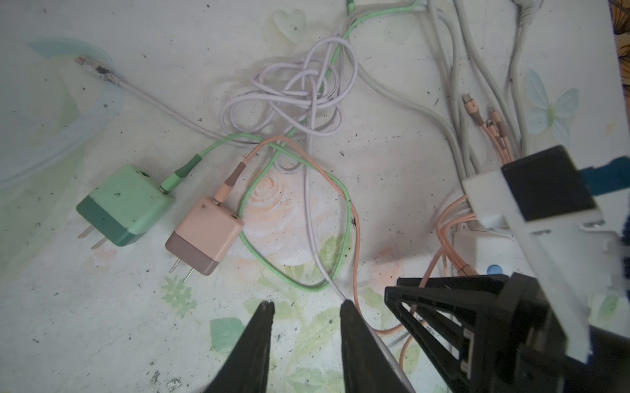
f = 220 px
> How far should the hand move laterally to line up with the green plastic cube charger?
131 millimeters to the left
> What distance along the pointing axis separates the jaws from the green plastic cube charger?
80 millimeters
